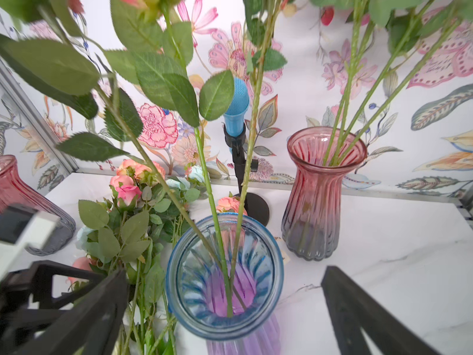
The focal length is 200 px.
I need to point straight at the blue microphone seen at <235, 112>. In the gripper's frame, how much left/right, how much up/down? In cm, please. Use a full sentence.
Move the gripper 1.4 cm to the right and 2.9 cm up.
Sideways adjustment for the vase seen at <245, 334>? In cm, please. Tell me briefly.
It's 1.4 cm to the right.
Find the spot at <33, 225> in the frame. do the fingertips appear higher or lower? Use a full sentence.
The fingertips are lower in the frame.
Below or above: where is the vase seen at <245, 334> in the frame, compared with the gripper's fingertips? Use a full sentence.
The vase seen at <245, 334> appears below the gripper's fingertips in the frame.
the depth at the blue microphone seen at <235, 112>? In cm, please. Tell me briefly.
Estimated at 28.9 cm.
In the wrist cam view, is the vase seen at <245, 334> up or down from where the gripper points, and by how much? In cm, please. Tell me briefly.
Move 6.3 cm down.
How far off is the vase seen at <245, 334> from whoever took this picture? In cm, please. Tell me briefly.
Looks like 13.3 cm.
